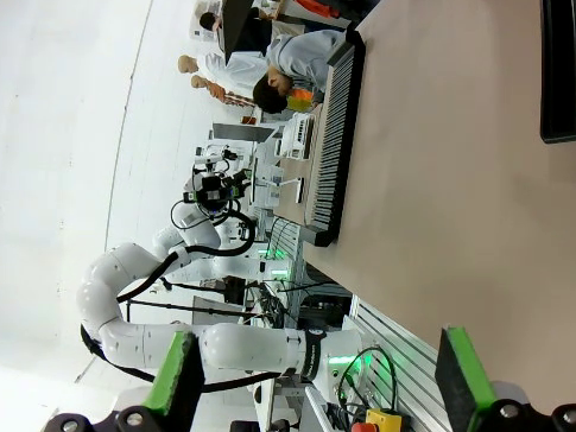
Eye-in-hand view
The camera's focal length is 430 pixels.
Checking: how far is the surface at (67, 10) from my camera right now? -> The camera is 4.47 metres from the surface at (67, 10).
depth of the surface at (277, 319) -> I'd estimate 2.22 metres.
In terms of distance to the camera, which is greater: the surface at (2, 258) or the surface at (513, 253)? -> the surface at (2, 258)
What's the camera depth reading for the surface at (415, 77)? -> Somewhere near 0.61 metres.
